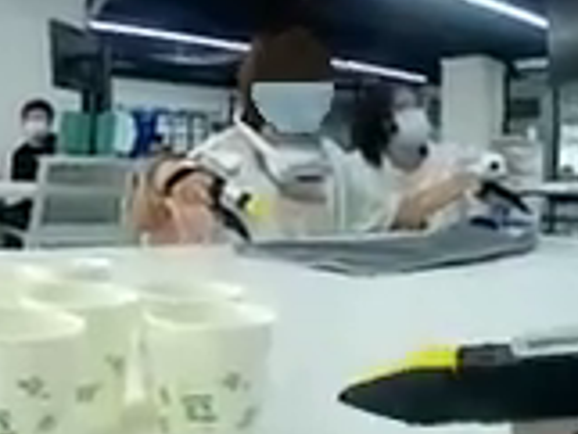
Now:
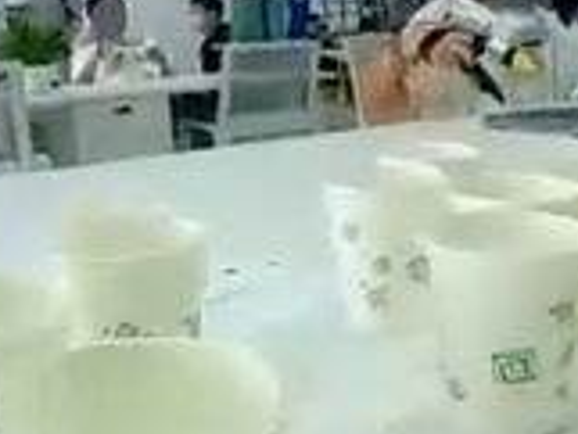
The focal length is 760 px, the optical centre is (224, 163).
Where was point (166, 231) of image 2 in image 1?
out of view
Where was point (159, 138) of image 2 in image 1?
out of view
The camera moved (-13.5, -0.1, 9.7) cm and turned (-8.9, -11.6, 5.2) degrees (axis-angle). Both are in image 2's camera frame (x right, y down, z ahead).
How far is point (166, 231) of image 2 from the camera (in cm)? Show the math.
Match in image 1: out of view, so can't triangulate
Depth ≈ 32.1 cm
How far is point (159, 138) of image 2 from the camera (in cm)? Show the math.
Match in image 1: out of view, so can't triangulate
Depth ≈ 295.3 cm
